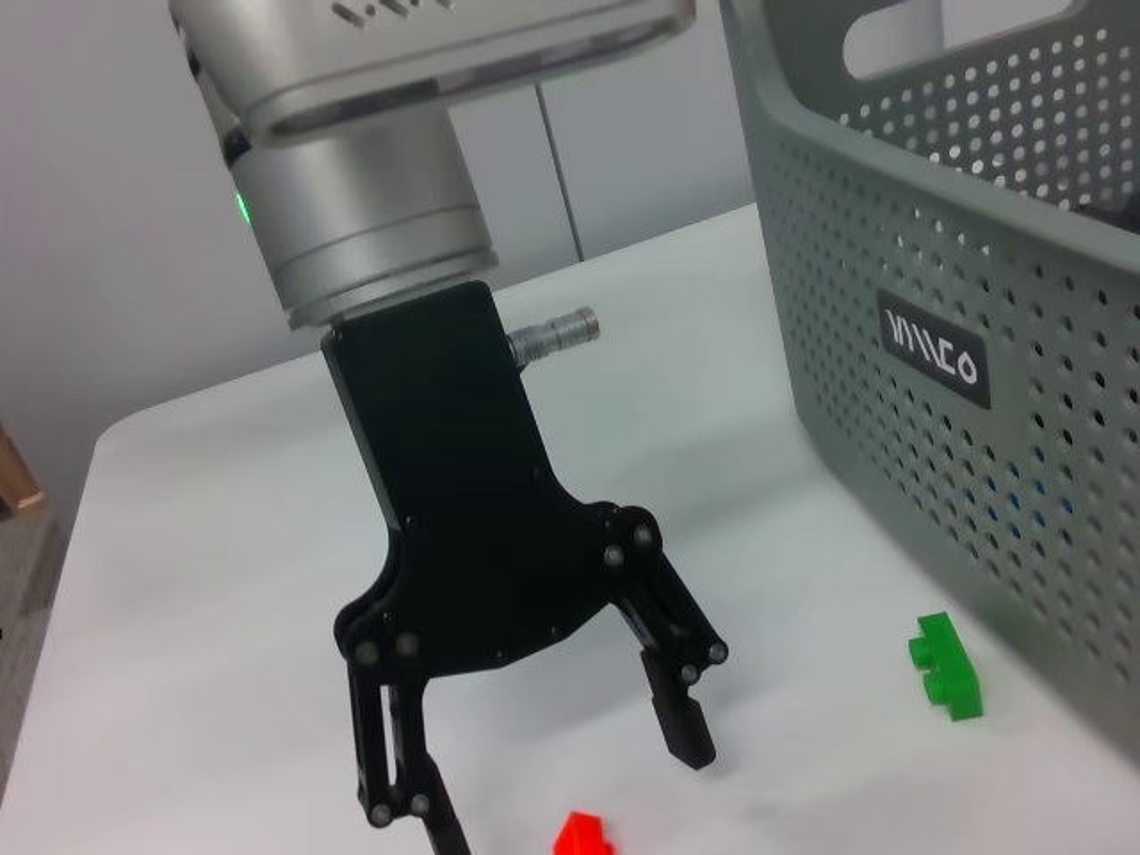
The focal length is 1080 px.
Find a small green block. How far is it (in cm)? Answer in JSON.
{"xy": [936, 651], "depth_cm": 33.0}
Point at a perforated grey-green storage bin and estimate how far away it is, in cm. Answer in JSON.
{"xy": [959, 310], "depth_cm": 28.5}
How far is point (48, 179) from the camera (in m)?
0.628
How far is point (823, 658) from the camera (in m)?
0.358
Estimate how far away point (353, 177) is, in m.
0.255
